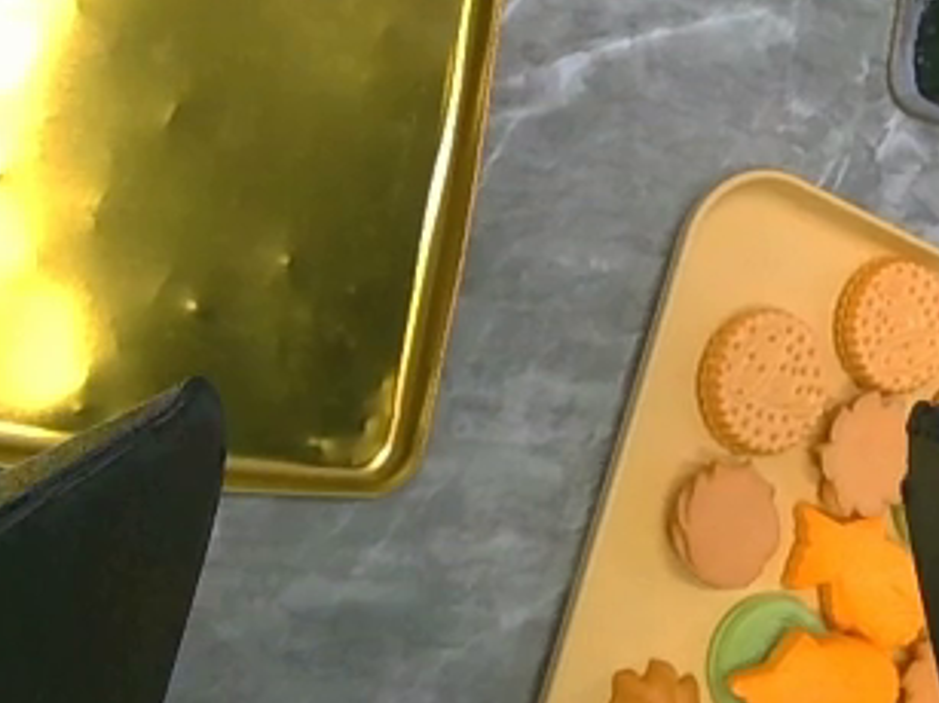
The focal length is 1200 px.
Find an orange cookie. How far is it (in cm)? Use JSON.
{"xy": [766, 380], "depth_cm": 39.7}
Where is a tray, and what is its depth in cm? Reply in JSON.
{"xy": [117, 87], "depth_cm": 31.5}
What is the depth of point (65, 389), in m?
0.31
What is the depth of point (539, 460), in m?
0.37
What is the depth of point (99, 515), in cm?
11.4
